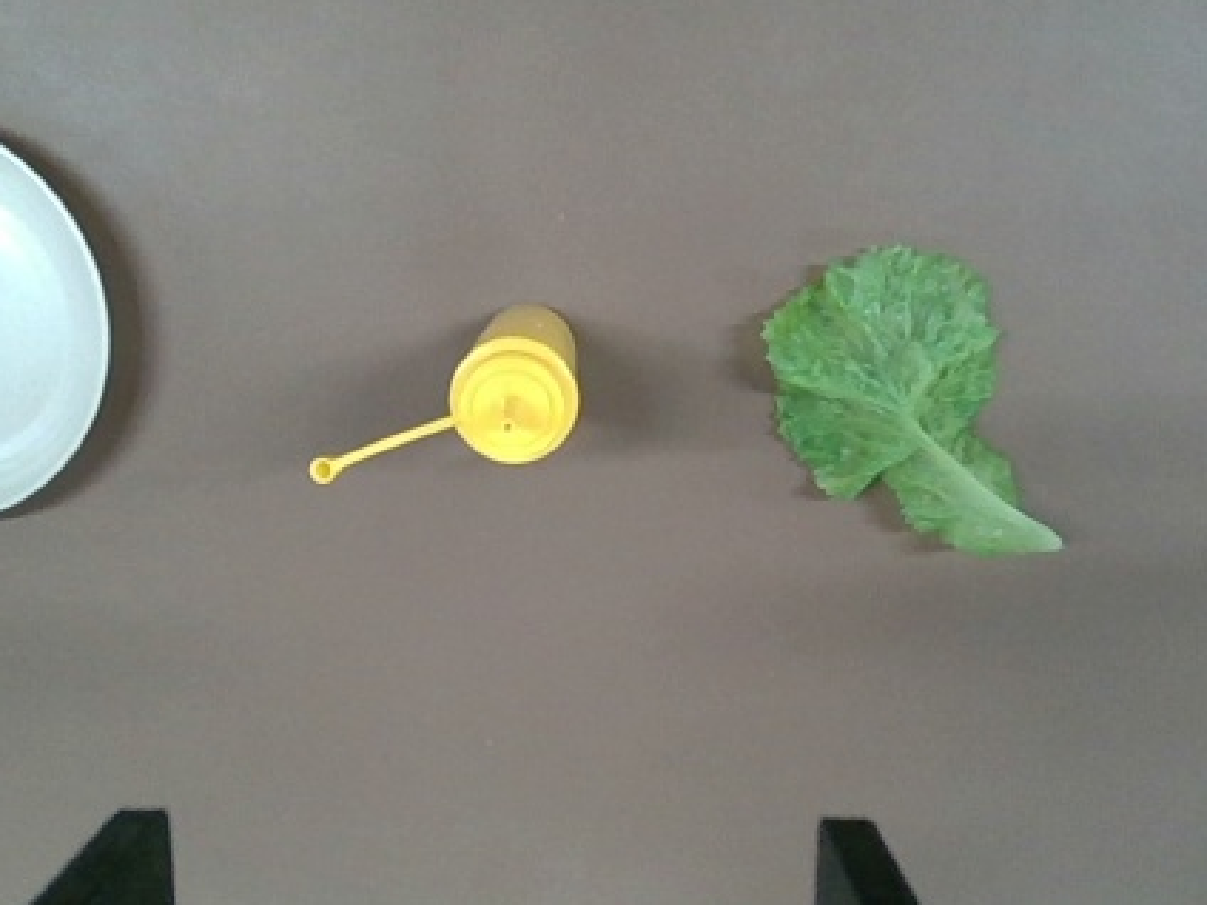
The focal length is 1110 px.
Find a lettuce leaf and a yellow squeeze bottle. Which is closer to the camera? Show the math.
Lettuce leaf: pixel (883, 345), depth: about 52.5 cm
Yellow squeeze bottle: pixel (516, 397), depth: about 39.5 cm
Comparison: 39.5 < 52.5
Closer to the camera: yellow squeeze bottle
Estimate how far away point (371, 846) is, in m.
0.602
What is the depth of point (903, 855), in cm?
60.0
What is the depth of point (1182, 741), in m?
0.584
